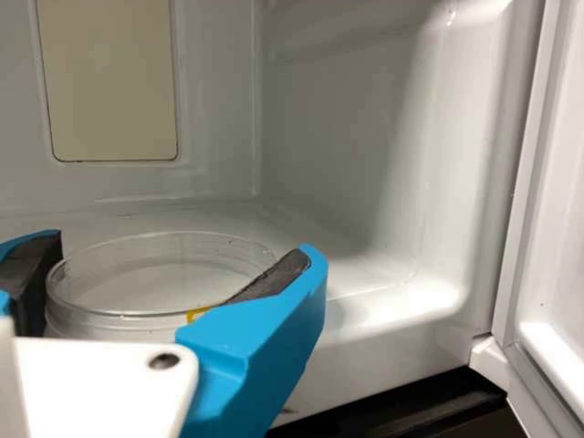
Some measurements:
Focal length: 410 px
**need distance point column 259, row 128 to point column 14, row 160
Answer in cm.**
Around 17.9 cm.

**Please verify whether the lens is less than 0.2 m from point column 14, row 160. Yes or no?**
No

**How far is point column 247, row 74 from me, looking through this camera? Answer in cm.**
Somewhere near 33.1 cm.

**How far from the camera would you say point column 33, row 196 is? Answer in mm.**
Roughly 297 mm from the viewpoint.

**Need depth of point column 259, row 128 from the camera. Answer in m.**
Around 0.345 m.

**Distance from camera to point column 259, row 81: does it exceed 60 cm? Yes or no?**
No

